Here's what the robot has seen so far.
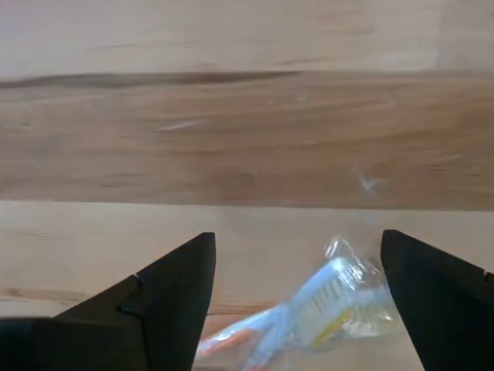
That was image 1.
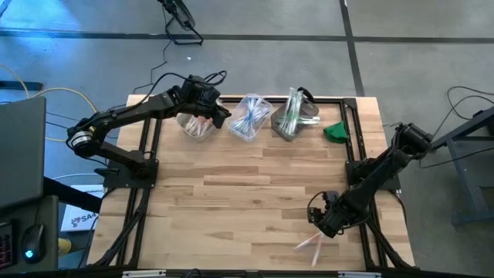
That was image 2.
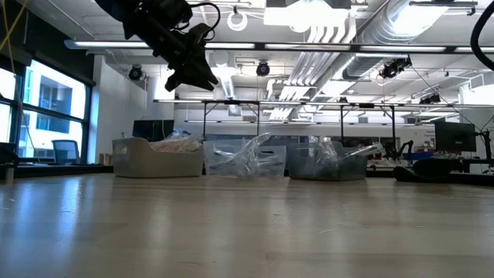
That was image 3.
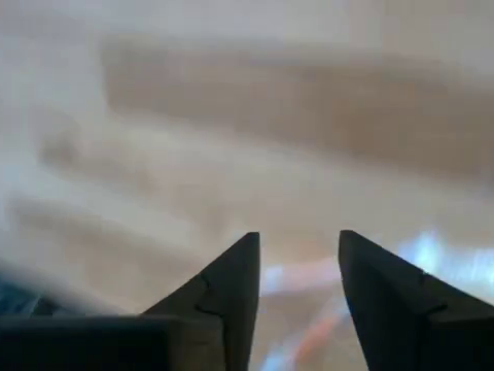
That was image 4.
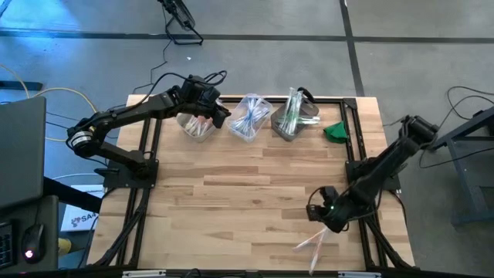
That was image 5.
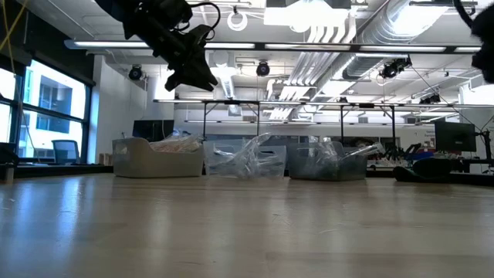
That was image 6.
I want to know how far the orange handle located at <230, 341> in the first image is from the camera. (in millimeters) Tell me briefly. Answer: Maybe 153 mm.
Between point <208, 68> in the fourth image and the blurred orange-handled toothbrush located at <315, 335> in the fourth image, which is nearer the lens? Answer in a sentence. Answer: Point <208, 68> in the fourth image is nearer the lens.
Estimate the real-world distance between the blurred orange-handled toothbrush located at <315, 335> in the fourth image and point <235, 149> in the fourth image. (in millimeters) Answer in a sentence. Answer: That's roughly 127 mm.
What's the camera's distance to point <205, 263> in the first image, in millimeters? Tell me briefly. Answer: Maybe 92 mm.
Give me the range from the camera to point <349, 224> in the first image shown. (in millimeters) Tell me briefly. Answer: 115 mm or so.
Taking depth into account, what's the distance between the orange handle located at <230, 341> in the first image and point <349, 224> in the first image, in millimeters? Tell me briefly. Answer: Estimated: 81 mm.
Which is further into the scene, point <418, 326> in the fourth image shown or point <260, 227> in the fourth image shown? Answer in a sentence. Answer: Point <260, 227> in the fourth image shown is deeper.
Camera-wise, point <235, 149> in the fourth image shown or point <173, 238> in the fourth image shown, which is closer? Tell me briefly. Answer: Going with point <235, 149> in the fourth image shown.
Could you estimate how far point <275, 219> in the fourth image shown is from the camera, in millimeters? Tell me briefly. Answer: 180 mm from the camera.
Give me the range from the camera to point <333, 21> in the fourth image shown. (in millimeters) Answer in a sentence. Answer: It's about 126 mm away.
